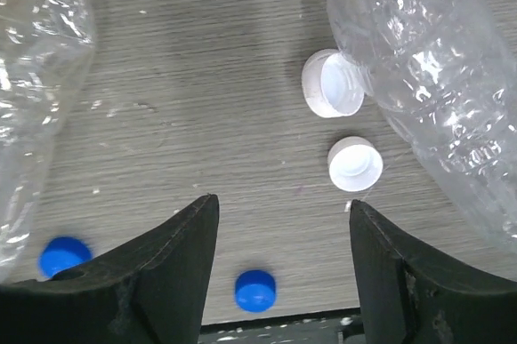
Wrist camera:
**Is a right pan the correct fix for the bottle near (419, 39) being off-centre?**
yes

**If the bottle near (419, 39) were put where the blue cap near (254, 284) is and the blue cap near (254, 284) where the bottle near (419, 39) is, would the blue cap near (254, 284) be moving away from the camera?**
no

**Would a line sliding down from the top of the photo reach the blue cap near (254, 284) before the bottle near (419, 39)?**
no

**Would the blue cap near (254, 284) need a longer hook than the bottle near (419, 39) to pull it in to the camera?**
yes

